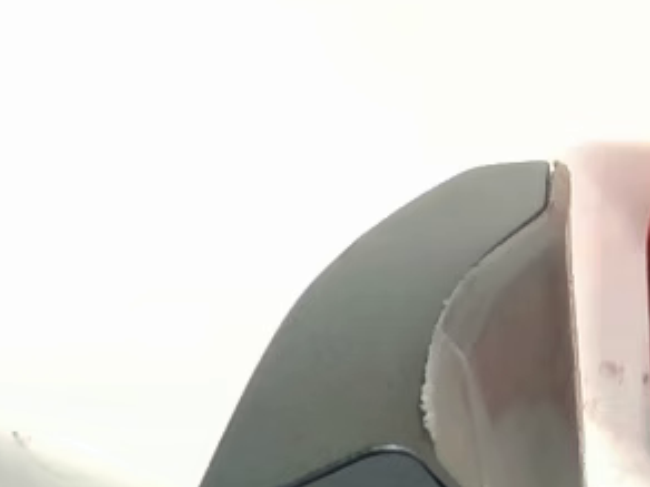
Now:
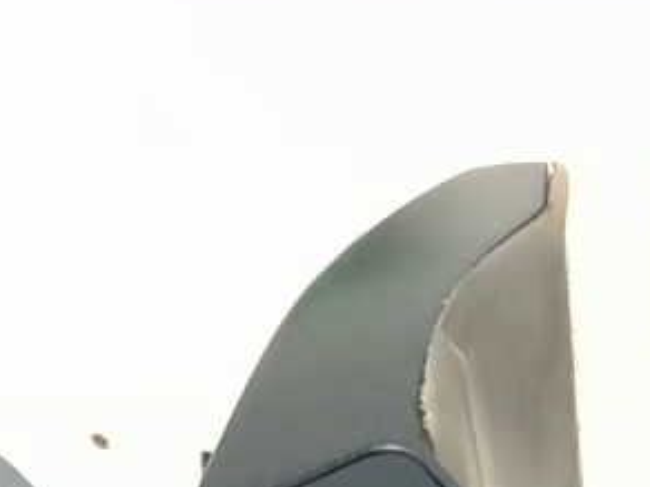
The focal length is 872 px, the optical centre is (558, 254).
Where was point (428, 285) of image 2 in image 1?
moved
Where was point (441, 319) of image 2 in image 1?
moved
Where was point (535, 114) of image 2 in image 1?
out of view
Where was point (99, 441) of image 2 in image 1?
out of view
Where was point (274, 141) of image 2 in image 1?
out of view
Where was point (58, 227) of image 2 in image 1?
out of view
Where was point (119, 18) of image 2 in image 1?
out of view
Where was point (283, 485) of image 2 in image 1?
on the gripper
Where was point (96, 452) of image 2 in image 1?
out of view
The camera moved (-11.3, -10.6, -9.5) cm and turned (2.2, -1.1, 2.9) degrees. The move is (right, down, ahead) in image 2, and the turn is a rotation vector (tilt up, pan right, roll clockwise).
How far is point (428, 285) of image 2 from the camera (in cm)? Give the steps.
Same point in image 1: it moved, so can't triangulate
Estimated depth ~ 9.0 cm
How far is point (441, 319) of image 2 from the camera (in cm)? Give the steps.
Same point in image 1: it moved, so can't triangulate
Estimated depth ~ 8.6 cm
